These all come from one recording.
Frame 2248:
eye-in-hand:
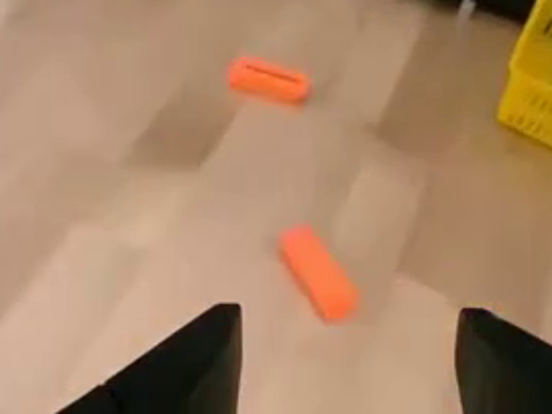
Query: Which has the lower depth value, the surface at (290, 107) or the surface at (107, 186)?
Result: surface at (107, 186)
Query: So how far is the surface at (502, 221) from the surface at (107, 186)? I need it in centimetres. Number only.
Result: 26.5
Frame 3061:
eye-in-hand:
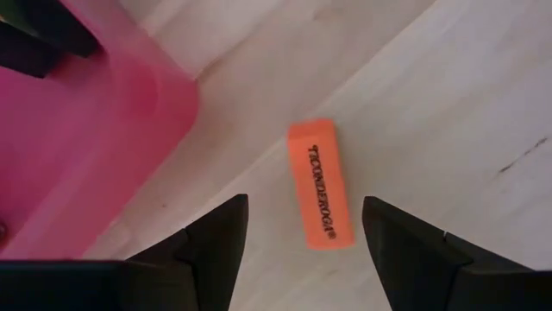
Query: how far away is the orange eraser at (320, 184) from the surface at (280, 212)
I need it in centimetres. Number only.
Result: 2.8
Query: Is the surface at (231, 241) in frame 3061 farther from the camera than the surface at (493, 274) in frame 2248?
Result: no
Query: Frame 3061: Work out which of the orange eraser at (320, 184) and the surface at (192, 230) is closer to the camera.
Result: surface at (192, 230)
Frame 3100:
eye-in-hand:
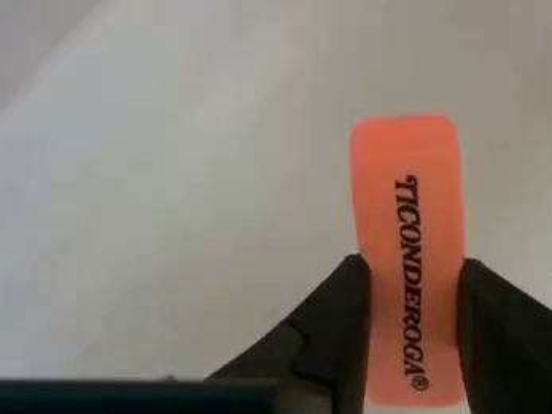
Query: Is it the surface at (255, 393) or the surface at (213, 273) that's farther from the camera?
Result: surface at (213, 273)
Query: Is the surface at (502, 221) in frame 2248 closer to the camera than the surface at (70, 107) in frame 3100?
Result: no
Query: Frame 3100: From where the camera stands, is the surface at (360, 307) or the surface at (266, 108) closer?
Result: surface at (360, 307)
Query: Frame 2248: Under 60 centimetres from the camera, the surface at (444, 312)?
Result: yes
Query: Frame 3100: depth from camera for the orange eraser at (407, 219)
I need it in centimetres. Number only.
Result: 9.1
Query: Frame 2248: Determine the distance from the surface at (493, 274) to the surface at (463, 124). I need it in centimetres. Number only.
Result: 13.2
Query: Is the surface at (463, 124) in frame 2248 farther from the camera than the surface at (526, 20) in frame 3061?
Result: yes
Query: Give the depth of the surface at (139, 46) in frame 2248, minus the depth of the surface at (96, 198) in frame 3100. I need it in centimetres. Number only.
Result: 31.7
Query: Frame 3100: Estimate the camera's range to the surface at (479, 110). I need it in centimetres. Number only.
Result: 20.4
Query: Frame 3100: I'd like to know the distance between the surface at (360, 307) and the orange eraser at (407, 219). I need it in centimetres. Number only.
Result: 2.1
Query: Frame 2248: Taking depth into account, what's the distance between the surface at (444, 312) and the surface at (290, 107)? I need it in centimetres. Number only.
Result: 18.6
